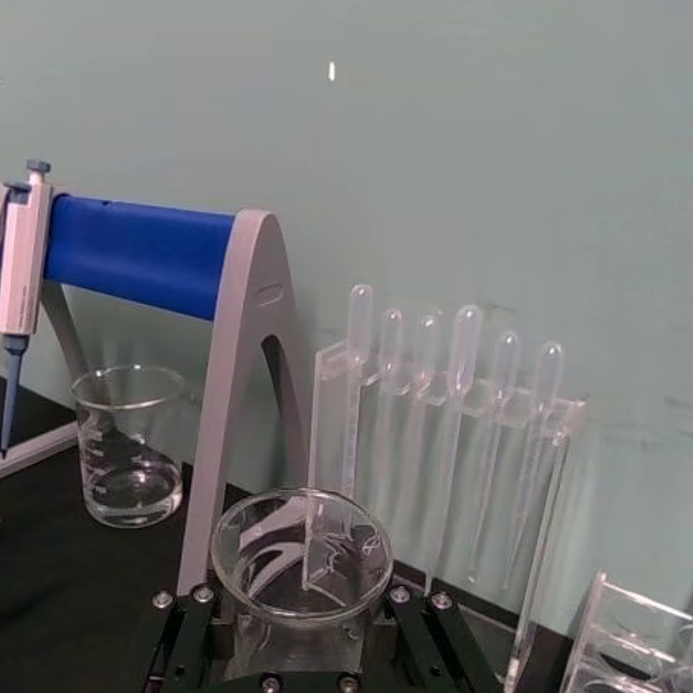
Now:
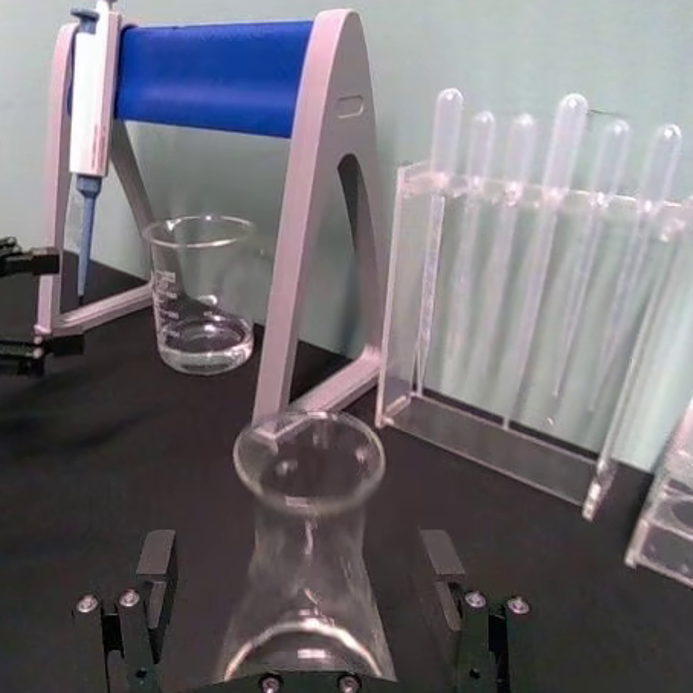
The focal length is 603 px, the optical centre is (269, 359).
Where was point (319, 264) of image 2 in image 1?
[247, 414]
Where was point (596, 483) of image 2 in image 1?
[514, 657]
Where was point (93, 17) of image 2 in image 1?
[26, 189]
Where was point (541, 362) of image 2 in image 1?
[459, 525]
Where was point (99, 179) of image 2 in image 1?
[27, 337]
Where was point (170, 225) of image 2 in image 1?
[100, 374]
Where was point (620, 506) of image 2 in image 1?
[541, 676]
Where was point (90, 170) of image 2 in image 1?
[18, 329]
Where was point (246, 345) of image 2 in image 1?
[175, 493]
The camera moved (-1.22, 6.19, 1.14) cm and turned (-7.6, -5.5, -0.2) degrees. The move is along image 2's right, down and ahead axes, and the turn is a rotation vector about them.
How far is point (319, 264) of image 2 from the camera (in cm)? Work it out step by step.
In image 1: (247, 414)
Lens distortion: small
With the camera's turn undone = (247, 414) rotated by (7.6, 5.5, 0.2) degrees = (305, 334)
Disparity in y = 334 - 264 = 70 px
Pixels from centre = 334 - 359 = -25 px
Depth = (focal length * move down - pixels from centre * move ahead) / disparity = (603 * 6.19 - (-25) * 1.14) / 70 = (3732.57 - (-28.5)) / 70 = 3761.07 / 70 = 53.7 cm
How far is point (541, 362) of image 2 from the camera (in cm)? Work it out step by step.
In image 1: (459, 525)
Lens distortion: small
With the camera's turn undone = (459, 525) rotated by (7.6, 5.5, 0.2) degrees = (518, 446)
Disparity in y = 446 - 362 = 84 px
Pixels from centre = 446 - 359 = 87 px
Depth = (focal length * move down - pixels from centre * move ahead) / disparity = (603 * 6.19 - 87 * 1.14) / 84 = (3732.57 - 99.18) / 84 = 3633.39 / 84 = 43.3 cm
